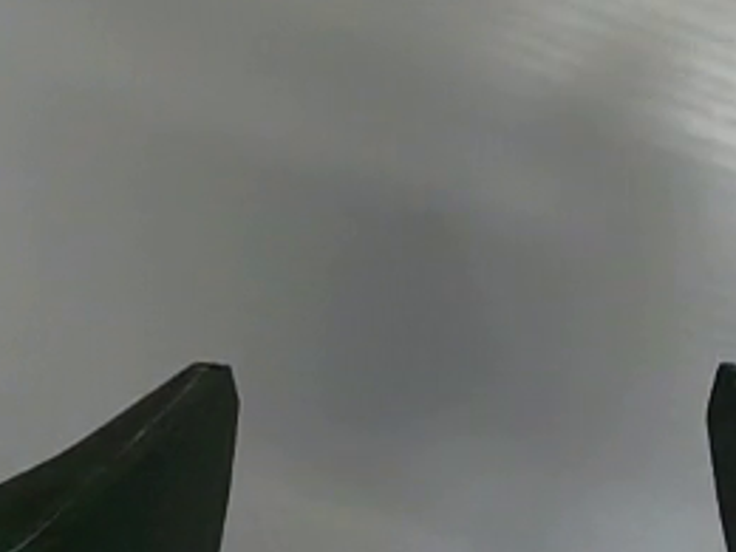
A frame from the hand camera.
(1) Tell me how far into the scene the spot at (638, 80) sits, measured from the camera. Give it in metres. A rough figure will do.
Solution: 0.27 meters
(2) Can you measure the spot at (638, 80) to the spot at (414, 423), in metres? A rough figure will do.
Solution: 0.11 meters
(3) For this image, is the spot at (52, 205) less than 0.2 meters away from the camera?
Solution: No
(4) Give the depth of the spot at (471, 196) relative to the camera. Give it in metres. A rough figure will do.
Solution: 0.29 meters
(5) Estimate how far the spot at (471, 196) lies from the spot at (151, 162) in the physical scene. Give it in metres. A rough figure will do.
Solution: 0.09 meters
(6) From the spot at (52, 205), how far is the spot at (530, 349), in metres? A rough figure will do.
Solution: 0.13 meters
